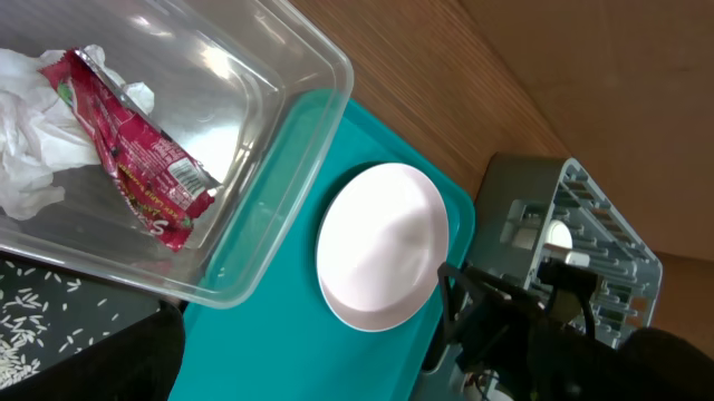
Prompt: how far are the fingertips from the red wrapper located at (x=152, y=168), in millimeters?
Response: Approximately 222 mm.

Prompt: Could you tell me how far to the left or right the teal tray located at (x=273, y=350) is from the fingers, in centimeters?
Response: Left 8.3 cm.

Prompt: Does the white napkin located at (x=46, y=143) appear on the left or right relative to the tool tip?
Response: Left.

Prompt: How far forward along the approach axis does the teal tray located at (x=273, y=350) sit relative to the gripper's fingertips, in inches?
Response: Approximately 7.2 in.

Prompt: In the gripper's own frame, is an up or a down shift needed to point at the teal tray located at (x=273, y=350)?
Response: Down.

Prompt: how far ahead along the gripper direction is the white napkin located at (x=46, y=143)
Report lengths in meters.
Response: Approximately 0.137 m.

